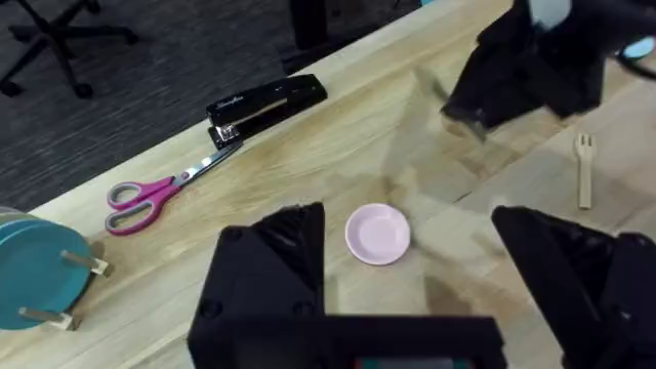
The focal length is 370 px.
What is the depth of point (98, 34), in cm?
186.7
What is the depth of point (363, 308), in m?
0.428
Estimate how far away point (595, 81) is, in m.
0.244
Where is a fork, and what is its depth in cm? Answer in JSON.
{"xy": [584, 169], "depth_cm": 48.2}
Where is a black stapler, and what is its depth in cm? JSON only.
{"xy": [264, 106], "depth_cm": 52.7}
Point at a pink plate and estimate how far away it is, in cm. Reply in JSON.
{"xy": [378, 233], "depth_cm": 46.3}
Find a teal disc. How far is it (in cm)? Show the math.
Position in the image: (36, 269)
Edge pixels: (45, 223), (45, 311)
Apparent size = 311 − 223 = 88 px
Actual size ≈ 10.2 cm
Depth = focal length × actual size ÷ apparent size = 370 × 10.2 ÷ 88 = 42.9 cm
